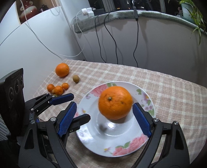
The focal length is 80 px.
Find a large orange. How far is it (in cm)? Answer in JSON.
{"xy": [115, 104], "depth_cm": 13.8}
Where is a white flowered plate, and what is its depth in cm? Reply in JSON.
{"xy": [129, 129], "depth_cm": 14.6}
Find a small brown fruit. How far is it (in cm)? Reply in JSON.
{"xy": [76, 78], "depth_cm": 28.4}
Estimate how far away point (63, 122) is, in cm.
6.7
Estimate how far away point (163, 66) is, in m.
0.355
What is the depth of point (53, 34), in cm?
36.4
